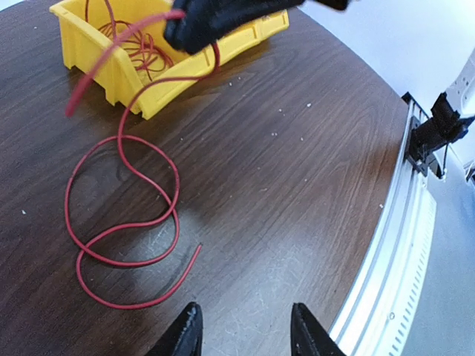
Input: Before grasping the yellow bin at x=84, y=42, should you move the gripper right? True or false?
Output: False
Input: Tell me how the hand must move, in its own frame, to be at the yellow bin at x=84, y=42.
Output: Left 6.4 in, up 5.5 in, forward 6.6 in
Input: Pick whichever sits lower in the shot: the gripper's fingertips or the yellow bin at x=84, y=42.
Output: The gripper's fingertips
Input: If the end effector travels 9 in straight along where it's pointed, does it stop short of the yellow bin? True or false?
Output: False
